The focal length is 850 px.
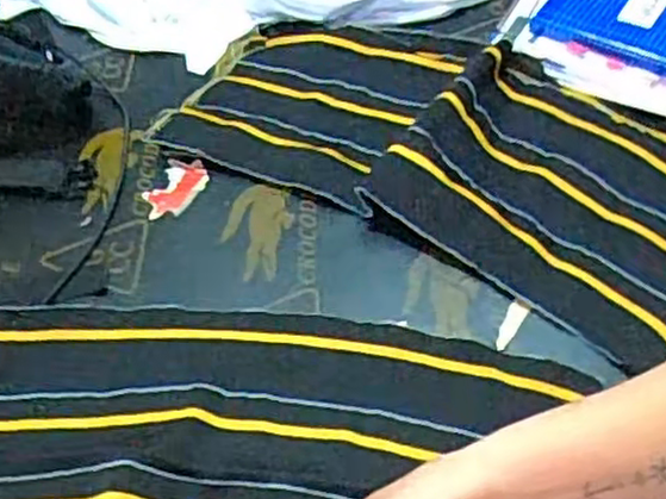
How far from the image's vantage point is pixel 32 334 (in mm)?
645

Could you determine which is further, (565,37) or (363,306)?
(565,37)

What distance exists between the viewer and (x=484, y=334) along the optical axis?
24.65 inches

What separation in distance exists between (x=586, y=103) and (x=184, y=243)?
376 millimetres

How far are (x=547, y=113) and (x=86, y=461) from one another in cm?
47.2

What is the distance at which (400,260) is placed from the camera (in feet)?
2.207

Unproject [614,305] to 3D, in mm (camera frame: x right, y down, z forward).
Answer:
(207, 41, 620)

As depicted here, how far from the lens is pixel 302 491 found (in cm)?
54.5

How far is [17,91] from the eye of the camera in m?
0.772

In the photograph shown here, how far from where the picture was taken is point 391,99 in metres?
0.795

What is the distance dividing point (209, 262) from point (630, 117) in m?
0.391

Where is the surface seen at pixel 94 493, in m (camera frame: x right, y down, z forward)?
(-0.152, 0.156, 0.546)

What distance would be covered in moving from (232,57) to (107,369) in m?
0.369

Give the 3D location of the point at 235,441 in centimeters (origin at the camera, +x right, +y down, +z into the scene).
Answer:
(-6.6, 13.0, 57.7)

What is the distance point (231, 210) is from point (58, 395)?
21.1 cm

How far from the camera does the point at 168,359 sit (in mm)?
627

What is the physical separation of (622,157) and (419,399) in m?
0.290

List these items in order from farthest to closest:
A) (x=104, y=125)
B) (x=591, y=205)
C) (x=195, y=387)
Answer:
(x=104, y=125)
(x=591, y=205)
(x=195, y=387)

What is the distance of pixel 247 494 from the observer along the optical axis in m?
0.547

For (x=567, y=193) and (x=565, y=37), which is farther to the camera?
(x=565, y=37)

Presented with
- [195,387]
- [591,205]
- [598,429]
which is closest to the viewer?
[598,429]

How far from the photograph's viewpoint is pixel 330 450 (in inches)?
22.30

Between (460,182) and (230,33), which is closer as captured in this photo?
(460,182)
